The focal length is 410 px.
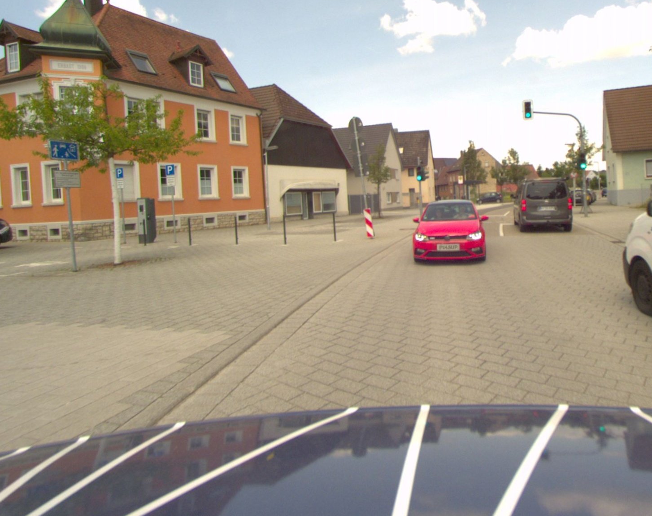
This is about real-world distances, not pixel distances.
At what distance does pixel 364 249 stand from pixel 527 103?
528 inches

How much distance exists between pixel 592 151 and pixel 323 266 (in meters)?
19.3

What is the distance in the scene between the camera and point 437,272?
8649 millimetres

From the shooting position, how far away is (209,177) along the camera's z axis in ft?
91.4

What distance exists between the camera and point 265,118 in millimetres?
29976

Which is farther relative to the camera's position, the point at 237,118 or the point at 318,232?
the point at 237,118

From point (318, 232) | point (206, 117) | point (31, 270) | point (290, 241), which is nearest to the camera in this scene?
point (31, 270)

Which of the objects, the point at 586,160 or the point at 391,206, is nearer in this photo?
the point at 586,160

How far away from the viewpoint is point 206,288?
8879mm

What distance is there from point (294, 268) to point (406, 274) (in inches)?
113

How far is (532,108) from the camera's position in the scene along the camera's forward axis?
18829 millimetres

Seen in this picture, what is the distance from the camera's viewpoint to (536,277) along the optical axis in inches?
291

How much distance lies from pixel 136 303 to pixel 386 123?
38.3 metres

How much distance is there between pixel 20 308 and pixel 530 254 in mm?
10489

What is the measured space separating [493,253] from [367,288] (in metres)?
4.79

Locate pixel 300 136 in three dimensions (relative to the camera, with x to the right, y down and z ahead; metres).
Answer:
(-1.63, -8.97, 30.69)

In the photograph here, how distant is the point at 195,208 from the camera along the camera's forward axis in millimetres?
25109

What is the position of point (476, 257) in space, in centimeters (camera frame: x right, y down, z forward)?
(352, 2, 908)

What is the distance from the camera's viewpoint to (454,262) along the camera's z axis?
9647 millimetres

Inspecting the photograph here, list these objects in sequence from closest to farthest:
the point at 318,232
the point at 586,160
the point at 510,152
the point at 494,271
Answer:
the point at 494,271
the point at 318,232
the point at 586,160
the point at 510,152

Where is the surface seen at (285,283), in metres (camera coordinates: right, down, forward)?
(-0.68, 0.47, 8.77)

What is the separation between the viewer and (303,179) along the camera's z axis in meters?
31.1

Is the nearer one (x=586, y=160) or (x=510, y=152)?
(x=586, y=160)
